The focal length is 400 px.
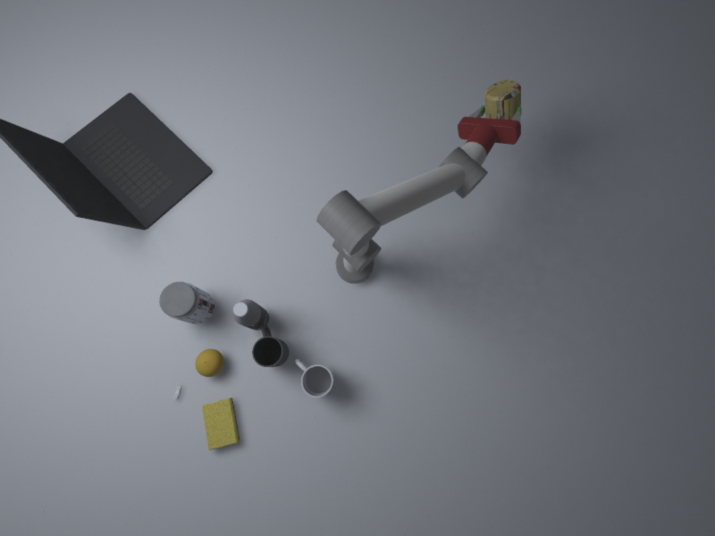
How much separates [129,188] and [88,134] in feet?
0.695

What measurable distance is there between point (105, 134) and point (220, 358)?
72.9cm

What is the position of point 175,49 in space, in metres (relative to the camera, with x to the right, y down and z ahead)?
(-0.555, -0.667, 1.229)

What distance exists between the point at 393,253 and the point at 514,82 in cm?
50.5

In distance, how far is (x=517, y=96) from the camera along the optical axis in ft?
3.052

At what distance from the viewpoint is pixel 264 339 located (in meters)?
0.962

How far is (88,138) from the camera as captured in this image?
1.137 meters

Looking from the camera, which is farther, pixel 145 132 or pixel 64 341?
pixel 145 132

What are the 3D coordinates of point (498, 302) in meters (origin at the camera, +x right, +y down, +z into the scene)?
(0.379, 0.093, 1.083)

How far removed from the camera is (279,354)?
1.026m

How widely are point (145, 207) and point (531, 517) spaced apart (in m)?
1.259

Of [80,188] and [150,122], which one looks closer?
[80,188]

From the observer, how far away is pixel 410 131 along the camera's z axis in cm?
119.3

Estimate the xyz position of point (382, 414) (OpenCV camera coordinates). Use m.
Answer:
(0.061, 0.365, 1.006)

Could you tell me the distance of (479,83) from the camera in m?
1.241

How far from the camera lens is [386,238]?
1113 millimetres

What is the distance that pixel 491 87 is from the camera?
965 mm

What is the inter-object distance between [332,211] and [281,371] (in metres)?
0.525

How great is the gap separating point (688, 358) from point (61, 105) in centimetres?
188.1

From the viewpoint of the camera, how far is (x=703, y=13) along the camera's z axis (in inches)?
52.60
